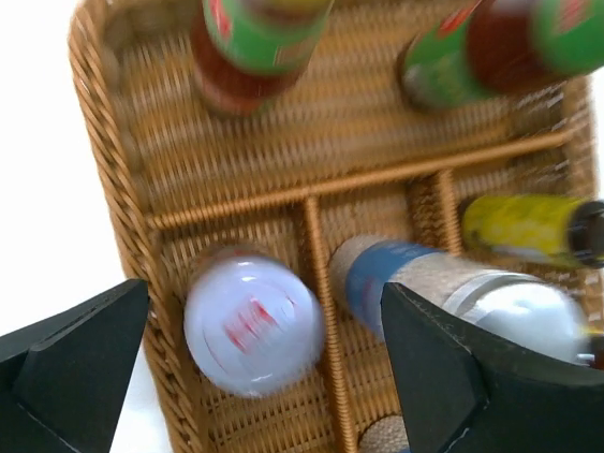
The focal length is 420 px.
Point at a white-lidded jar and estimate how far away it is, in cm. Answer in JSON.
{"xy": [253, 317], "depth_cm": 19.3}
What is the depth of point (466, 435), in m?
0.082
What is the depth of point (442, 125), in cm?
30.1
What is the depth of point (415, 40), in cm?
26.3
